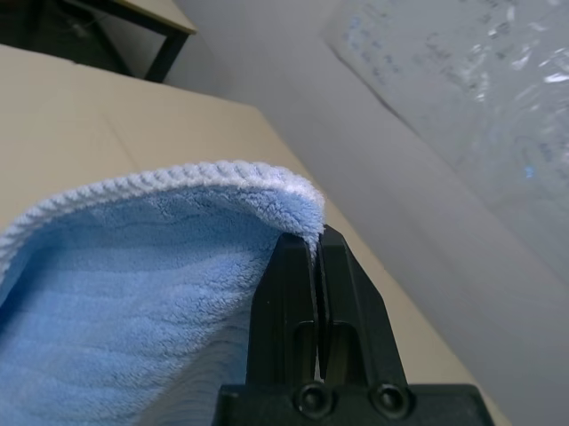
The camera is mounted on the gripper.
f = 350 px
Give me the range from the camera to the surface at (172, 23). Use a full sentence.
The surface at (172, 23) appears at a camera distance of 42.3 inches.
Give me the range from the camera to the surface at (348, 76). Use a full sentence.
The surface at (348, 76) appears at a camera distance of 48.6 inches.
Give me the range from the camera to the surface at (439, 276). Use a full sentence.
The surface at (439, 276) appears at a camera distance of 44.8 inches.
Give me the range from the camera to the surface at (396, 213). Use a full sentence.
The surface at (396, 213) appears at a camera distance of 47.0 inches.
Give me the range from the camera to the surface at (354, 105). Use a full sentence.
The surface at (354, 105) appears at a camera distance of 48.7 inches.
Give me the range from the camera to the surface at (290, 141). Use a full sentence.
The surface at (290, 141) appears at a camera distance of 55.0 inches.
